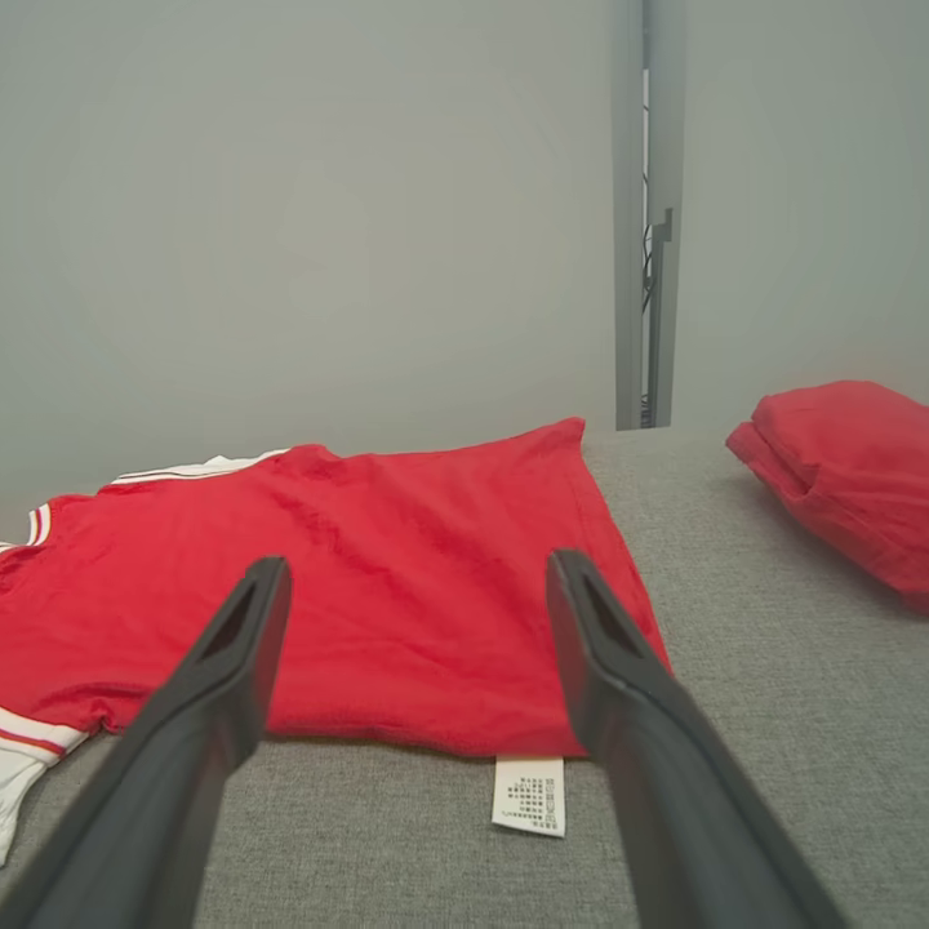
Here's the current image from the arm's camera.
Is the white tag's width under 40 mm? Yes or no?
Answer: yes
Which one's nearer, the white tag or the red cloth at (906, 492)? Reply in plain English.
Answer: The white tag is closer to the camera.
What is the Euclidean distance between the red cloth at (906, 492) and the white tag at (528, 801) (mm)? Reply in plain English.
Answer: It comes to 212 mm.
